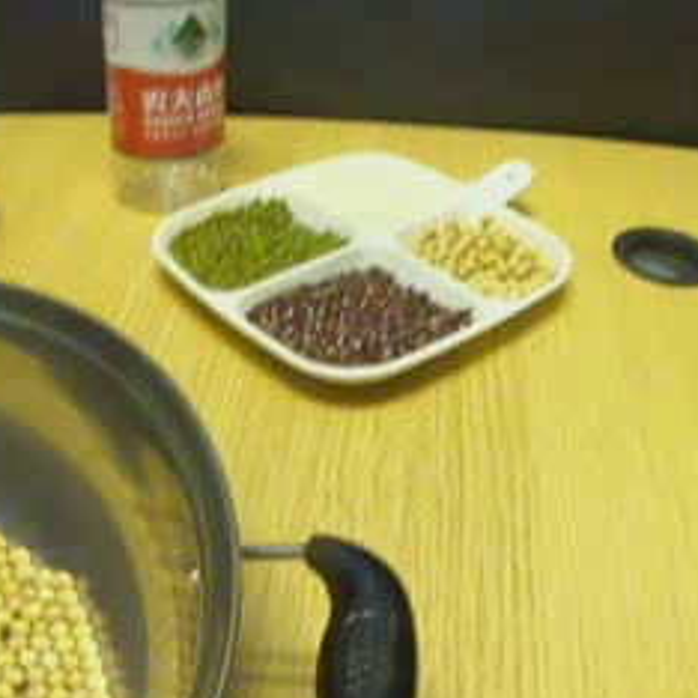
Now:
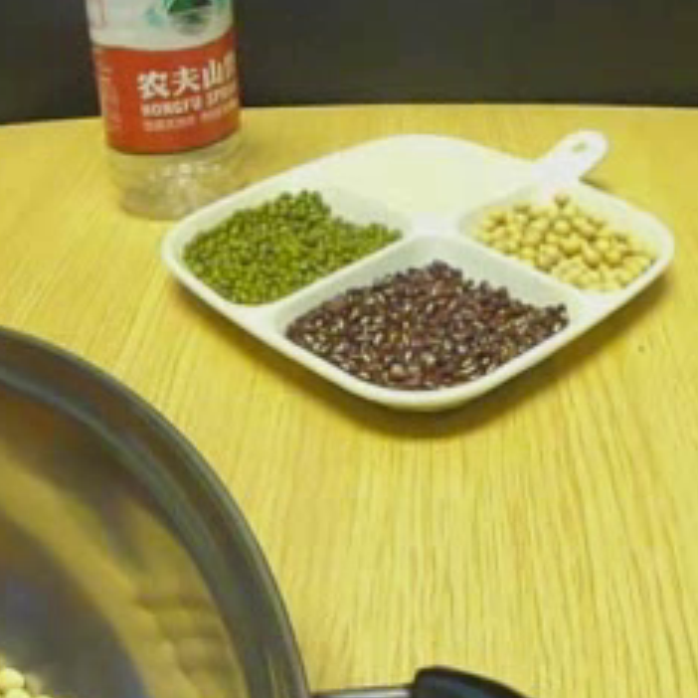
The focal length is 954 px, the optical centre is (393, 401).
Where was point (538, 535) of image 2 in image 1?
[427, 489]
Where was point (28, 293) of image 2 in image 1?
[37, 267]
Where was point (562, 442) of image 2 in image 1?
[455, 419]
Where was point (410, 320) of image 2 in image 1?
[346, 312]
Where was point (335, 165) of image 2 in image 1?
[301, 176]
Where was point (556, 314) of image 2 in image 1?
[464, 316]
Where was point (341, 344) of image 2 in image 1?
[289, 327]
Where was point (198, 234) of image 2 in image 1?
[182, 228]
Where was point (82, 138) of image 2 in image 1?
[89, 135]
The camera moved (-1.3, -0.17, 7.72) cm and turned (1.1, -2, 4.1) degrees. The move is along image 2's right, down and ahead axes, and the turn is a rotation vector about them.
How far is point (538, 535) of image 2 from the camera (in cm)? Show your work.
Match in image 1: (427, 489)
Lens distortion: too large to triangulate
Estimated depth ≈ 24.1 cm
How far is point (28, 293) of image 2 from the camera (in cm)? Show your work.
Match in image 1: (37, 267)
Lens distortion: too large to triangulate
Estimated depth ≈ 36.1 cm
